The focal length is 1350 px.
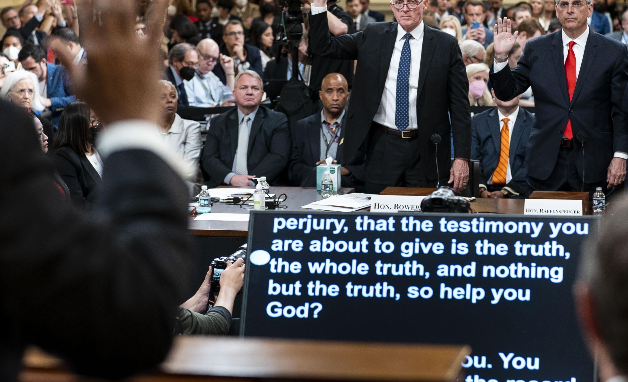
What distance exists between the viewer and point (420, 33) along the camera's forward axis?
6.52 metres

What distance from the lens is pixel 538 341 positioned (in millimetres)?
2880

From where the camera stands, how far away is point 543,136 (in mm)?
6690

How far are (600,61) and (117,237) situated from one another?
5.58 m

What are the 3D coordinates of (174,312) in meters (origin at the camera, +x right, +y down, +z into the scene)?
(-0.14, 0.12, 1.31)

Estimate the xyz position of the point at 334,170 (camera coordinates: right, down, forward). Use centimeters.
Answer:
(9, -9, 604)

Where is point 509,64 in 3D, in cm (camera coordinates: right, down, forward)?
(128, -83, 892)

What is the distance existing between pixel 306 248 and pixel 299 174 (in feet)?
13.4

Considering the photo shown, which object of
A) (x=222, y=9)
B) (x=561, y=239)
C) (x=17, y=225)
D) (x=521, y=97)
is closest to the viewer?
(x=17, y=225)

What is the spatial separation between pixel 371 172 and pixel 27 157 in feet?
17.4

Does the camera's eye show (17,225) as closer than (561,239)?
Yes

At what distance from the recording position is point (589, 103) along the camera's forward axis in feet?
21.6

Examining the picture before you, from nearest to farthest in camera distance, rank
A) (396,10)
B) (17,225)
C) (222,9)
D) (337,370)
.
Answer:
1. (17,225)
2. (337,370)
3. (396,10)
4. (222,9)

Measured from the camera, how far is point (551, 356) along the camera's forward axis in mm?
2868

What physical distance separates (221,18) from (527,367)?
11.4m

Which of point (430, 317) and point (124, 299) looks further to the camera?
point (430, 317)

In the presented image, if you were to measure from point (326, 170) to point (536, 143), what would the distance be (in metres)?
1.24

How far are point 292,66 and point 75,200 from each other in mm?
2802

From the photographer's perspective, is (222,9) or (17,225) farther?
(222,9)

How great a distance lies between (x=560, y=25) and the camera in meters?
9.69

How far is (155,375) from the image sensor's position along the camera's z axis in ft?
5.65

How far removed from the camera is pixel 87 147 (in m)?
5.29

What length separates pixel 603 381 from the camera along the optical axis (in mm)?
3655
